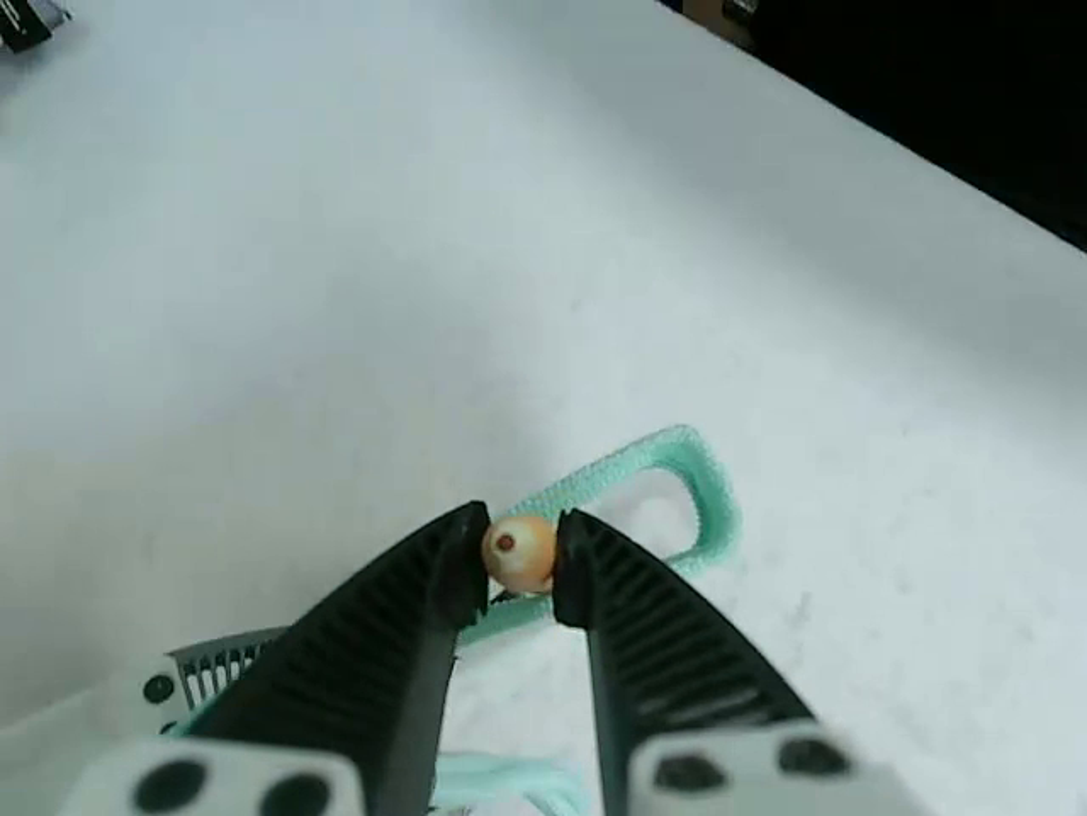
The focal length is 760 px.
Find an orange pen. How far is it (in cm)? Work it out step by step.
Pixel: (518, 555)
Edge pixels: (518, 517), (518, 595)
Size in the image = 595 − 517 = 78 px
Actual size ≈ 1.4 cm
Depth = focal length × actual size / size in the image = 760 × 1.4 / 78 = 13.6 cm
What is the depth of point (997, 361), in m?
0.361
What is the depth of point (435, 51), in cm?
42.1
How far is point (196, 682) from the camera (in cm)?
16.9
